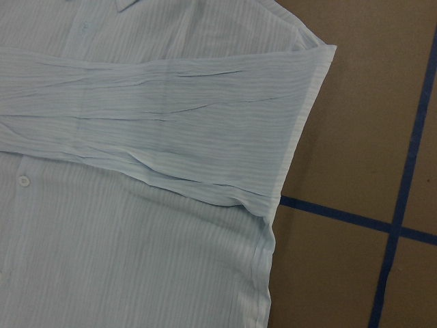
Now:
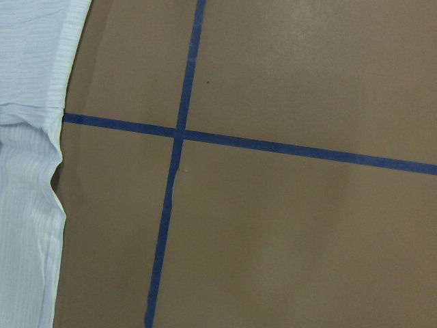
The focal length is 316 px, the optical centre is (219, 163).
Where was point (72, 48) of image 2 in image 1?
[298, 138]
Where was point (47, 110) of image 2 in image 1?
[272, 200]
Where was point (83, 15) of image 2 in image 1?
[310, 104]
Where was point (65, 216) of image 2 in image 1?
[271, 305]
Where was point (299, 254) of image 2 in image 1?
out of view
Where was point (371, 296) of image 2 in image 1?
out of view
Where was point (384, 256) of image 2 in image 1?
out of view
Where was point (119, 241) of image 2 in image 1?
out of view
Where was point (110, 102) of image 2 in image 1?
[326, 193]
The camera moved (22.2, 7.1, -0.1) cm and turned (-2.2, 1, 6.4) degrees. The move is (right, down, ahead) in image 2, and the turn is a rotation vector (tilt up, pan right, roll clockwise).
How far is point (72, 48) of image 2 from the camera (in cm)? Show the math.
In image 1: (298, 138)
Lens distortion: small
Corrected for the turn = (298, 138) rotated by (2.2, -1, -6.4) degrees = (289, 118)
Shift in x = 289 - 72 = 217 px
Pixels from centre = 289 - 219 = 70 px
Depth = (focal length * move right - pixels from centre * move ahead) / shift = (316 * 22.2 - 70 * (-0.1)) / 217 = (7015.2 - (-7)) / 217 = 7022.2 / 217 = 32.4 cm
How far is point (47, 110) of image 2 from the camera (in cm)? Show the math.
In image 1: (272, 200)
Lens distortion: small
Corrected for the turn = (272, 200) rotated by (2.2, -1, -6.4) degrees = (269, 182)
Shift in x = 269 - 47 = 222 px
Pixels from centre = 269 - 219 = 50 px
Depth = (focal length * move right - pixels from centre * move ahead) / shift = (316 * 22.2 - 50 * (-0.1)) / 222 = (7015.2 - (-5)) / 222 = 7020.2 / 222 = 31.6 cm
